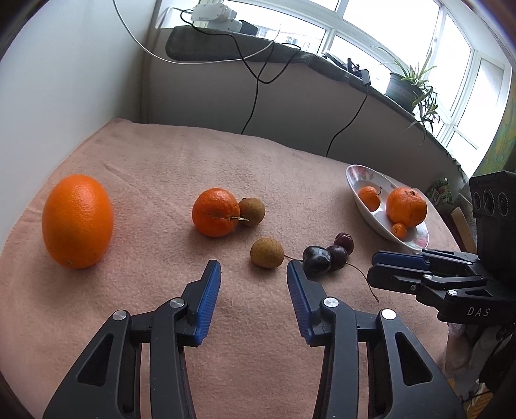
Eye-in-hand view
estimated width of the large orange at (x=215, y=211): 0.038 m
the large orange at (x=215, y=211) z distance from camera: 0.151 m
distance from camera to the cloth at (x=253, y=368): 0.098 m
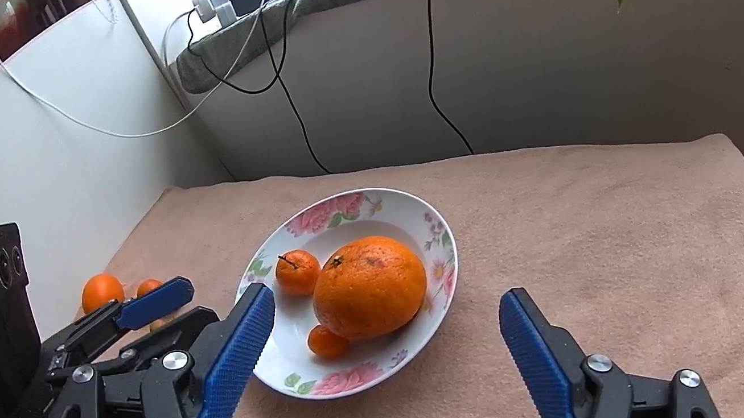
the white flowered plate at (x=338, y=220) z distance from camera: 0.305 m
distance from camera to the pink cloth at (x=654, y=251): 0.192 m
